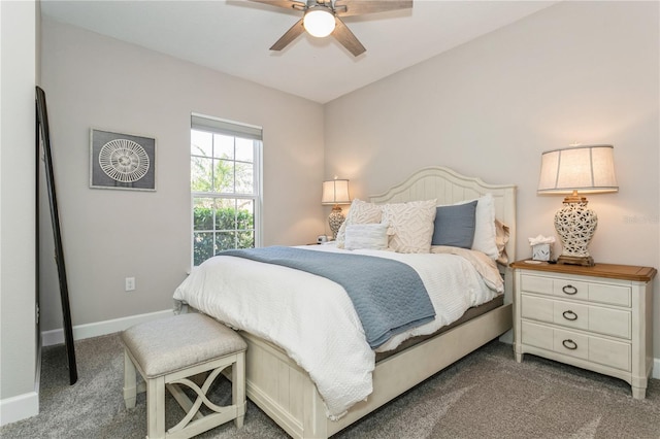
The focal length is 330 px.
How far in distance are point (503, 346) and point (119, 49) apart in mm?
4084

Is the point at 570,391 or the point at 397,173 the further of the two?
the point at 397,173

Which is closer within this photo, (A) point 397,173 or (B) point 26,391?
(B) point 26,391

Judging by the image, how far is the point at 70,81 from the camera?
2715mm

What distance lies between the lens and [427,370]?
1.85 m

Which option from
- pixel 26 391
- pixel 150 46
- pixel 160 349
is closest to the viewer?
pixel 160 349

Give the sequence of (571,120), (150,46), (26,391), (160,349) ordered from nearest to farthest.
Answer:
1. (160,349)
2. (26,391)
3. (571,120)
4. (150,46)

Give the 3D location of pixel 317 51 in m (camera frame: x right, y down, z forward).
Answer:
(-0.12, -1.60, 3.16)

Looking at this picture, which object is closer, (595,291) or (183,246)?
(595,291)

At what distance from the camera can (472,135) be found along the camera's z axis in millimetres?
2984

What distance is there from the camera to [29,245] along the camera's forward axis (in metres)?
1.73

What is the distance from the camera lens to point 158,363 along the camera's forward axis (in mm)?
1363

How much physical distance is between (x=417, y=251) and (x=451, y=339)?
650 millimetres

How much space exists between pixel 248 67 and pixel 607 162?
3.18 metres

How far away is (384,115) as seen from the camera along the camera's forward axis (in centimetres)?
376

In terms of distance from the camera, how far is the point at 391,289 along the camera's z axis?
5.34 ft

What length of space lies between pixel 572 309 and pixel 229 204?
3216mm

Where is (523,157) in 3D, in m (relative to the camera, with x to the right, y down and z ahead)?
(1.55, -0.50, 2.67)

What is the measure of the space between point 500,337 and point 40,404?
3.08m

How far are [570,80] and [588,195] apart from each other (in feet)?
2.77

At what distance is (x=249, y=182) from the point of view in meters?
3.91

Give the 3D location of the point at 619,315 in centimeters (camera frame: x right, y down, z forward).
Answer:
(165, 55, 190)

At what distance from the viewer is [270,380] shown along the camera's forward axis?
1.60 m
